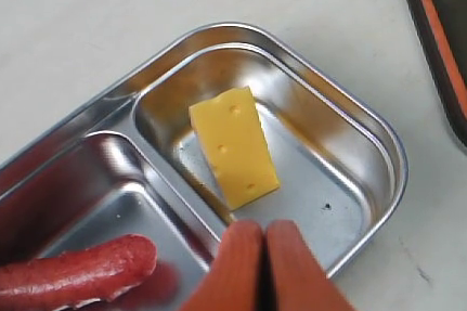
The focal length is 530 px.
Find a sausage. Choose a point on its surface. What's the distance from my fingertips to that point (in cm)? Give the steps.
Where the fingertips would meet: at (265, 263), depth ≈ 12.0 cm
Sausage: at (72, 280), depth ≈ 27.0 cm
Forward = object depth − fingertip depth = 27.0 − 12.0 = 15.0 cm
Right of the fingertips ≈ -9.5 cm
Down from the fingertips ≈ 4.8 cm
Distance = √(forward² + right² + down²) = √(15.0² + (-9.5)² + 4.8²) = 18.4 cm
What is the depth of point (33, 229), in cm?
29.7
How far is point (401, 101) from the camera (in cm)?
33.9
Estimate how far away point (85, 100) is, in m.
0.382
